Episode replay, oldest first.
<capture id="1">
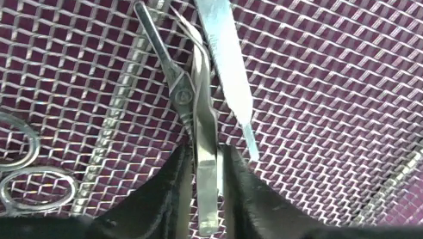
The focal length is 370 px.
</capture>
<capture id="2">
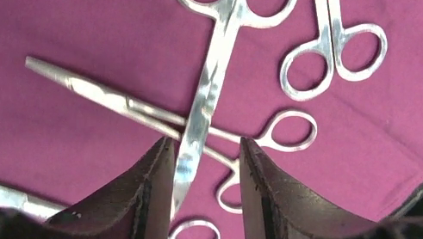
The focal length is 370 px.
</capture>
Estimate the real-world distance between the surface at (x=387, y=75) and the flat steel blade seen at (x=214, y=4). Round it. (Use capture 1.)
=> 3 inches
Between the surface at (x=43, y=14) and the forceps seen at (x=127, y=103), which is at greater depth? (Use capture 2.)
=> the forceps seen at (x=127, y=103)
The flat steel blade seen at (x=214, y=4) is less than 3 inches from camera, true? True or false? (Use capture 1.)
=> false
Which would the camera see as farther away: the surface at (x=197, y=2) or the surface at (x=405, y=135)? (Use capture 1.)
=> the surface at (x=405, y=135)
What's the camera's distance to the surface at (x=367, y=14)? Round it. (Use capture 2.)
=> 7 inches
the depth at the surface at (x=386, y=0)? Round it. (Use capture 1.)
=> 5 inches
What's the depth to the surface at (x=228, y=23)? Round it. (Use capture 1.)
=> 5 inches
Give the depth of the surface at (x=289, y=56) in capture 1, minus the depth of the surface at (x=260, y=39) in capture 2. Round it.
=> -1 inch
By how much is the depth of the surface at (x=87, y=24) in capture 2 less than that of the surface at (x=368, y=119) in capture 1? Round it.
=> 1 inch
